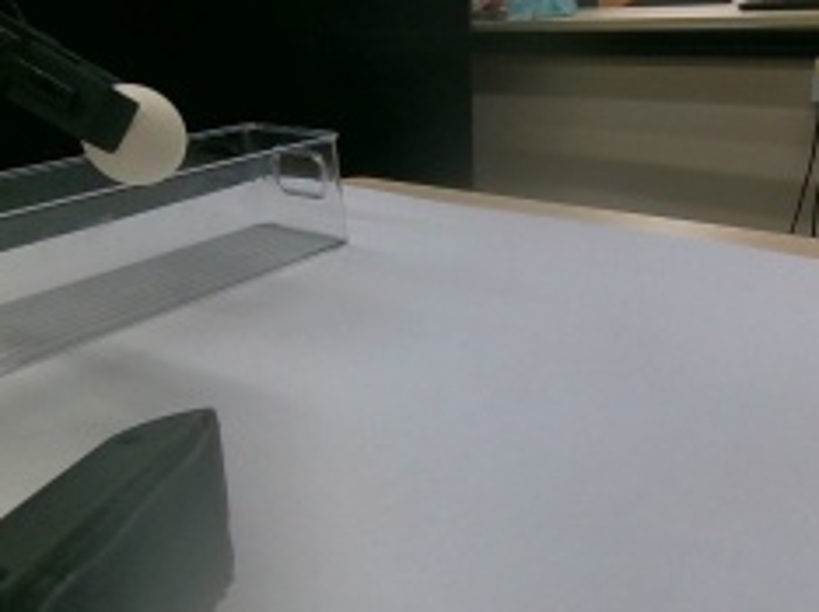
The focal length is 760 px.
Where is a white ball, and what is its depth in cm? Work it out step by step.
Pixel: (148, 155)
Edge pixels: (118, 181), (164, 94)
Span in the image = sqrt((164 - 118)^2 + (181 - 94)^2) = 98 px
Actual span ≈ 4.0 cm
Distance from the camera = focal length * actual span / span in the image = 760 * 4.0 / 98 = 31.0 cm
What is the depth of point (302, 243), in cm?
48.5
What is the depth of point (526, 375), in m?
0.33
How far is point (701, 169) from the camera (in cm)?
164.2
